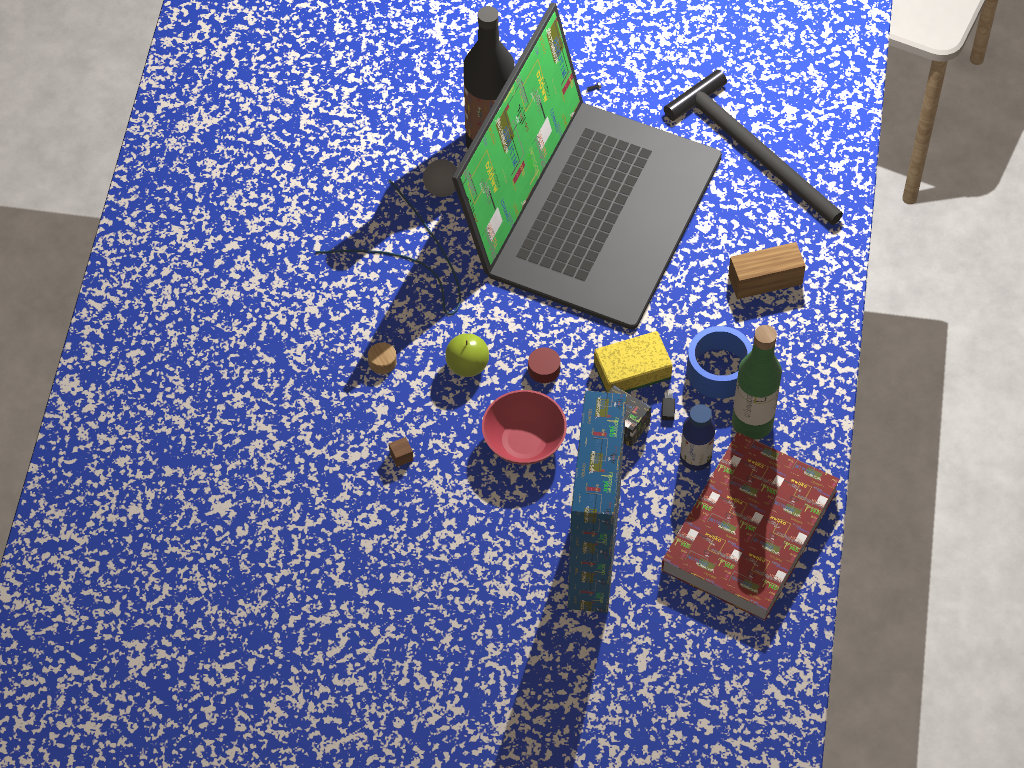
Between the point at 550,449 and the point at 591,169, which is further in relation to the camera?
the point at 591,169

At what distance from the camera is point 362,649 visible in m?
3.466

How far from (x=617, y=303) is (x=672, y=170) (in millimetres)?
259

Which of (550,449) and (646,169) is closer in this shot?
(550,449)

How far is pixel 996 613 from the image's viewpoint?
4.436 m

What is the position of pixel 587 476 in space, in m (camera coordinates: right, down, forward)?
(0.098, 0.120, 3.290)

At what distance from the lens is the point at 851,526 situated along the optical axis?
4529 mm

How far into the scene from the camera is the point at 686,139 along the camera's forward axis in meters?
3.911

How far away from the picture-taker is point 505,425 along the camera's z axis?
364.6 cm

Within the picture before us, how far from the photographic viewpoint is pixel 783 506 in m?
3.543

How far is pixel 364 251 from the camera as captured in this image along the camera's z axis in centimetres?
381.2

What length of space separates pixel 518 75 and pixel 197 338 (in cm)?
60.8

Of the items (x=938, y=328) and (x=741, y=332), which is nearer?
(x=741, y=332)

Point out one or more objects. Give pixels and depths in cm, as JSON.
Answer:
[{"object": "plug", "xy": [668, 406], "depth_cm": 365.6}, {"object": "box", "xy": [596, 501], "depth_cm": 327.0}]

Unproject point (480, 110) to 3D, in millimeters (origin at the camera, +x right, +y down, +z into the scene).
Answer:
(-47, -409, 3802)

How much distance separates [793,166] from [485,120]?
525 mm

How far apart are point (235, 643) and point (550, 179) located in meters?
0.890

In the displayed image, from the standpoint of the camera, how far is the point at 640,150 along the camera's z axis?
3.900 m
